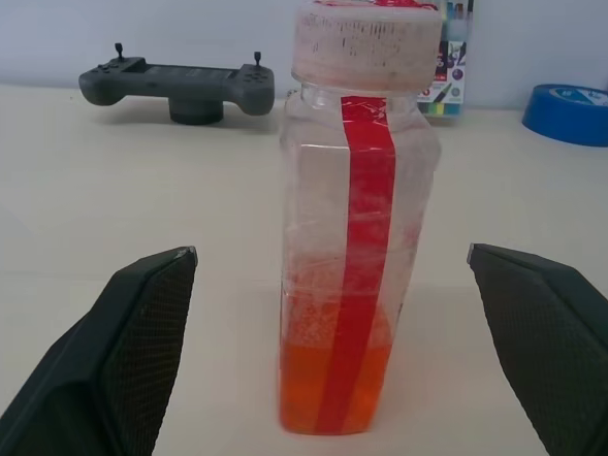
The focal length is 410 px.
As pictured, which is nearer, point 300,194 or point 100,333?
point 100,333

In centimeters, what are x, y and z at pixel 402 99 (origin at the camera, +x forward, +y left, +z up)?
(11.0, -2.7, 3.5)

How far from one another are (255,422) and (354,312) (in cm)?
8.2

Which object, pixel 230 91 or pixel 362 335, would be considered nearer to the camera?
pixel 362 335

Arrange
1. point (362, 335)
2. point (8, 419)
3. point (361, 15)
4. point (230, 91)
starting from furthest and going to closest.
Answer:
point (230, 91), point (362, 335), point (361, 15), point (8, 419)

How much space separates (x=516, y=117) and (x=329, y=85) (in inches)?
22.65

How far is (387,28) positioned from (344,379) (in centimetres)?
12.0

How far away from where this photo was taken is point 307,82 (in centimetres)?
11.3

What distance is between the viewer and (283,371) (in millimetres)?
157

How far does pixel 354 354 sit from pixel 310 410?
38 millimetres

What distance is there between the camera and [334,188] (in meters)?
0.111

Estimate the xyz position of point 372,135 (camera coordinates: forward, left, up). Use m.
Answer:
(0.106, -0.018, 0.024)

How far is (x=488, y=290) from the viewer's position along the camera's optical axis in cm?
9.4

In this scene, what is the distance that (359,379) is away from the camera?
0.154m

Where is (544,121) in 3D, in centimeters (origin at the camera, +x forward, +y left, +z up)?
(52.1, -31.0, 13.8)

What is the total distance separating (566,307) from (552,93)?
592 mm

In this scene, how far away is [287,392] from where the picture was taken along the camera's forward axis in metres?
0.161

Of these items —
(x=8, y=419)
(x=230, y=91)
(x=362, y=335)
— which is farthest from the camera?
(x=230, y=91)

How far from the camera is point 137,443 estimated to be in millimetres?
67

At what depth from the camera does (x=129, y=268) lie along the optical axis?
8.2 cm

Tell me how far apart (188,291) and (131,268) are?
0.017 meters

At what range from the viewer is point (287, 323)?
0.470 feet

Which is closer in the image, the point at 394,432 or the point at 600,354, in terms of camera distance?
the point at 600,354
